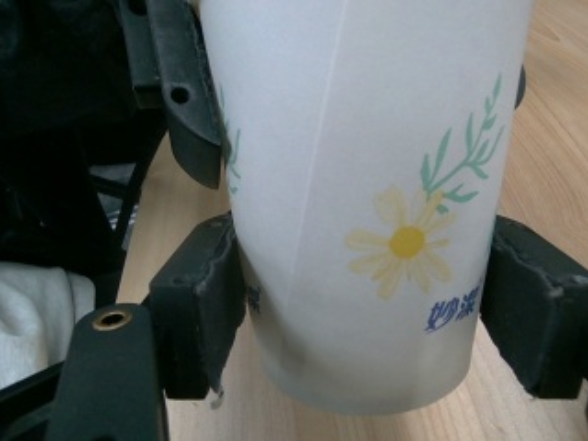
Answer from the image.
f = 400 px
Operator: From where the camera sits, does the spot at (x=486, y=107) lie nearer than the spot at (x=530, y=217)? True or false?
Robot: True.
Operator: distance camera the spot at (x=175, y=373)
Robot: Depth: 7.2 cm.
Operator: For this photo, is the spot at (x=478, y=254) or the spot at (x=509, y=204) closer to the camera?
Robot: I'd say the spot at (x=478, y=254).
Operator: Give me the direct distance from the spot at (x=478, y=254) to the spot at (x=144, y=263).
Robot: My estimate is 26.9 cm.
Operator: How far is the spot at (x=144, y=263) from where the picture was taken?
Robot: It's about 30.0 cm away.
Operator: Find the distance between the spot at (x=587, y=142) and the camera.
Robot: 26.2 cm from the camera.
Operator: How far is the spot at (x=530, y=217) away from the spot at (x=175, y=373)?
Robot: My estimate is 23.5 cm.
